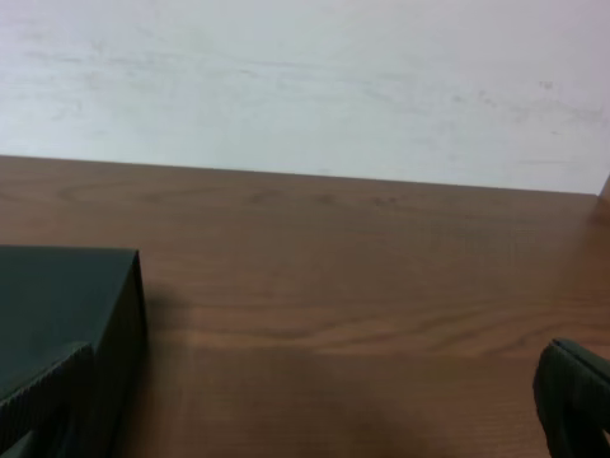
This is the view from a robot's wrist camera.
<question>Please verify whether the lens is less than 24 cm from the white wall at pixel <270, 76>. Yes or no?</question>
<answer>no</answer>
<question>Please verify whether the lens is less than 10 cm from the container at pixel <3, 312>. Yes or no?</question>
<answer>no</answer>
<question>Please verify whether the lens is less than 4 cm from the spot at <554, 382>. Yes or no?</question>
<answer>no</answer>
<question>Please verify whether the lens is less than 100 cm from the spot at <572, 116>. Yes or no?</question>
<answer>yes</answer>
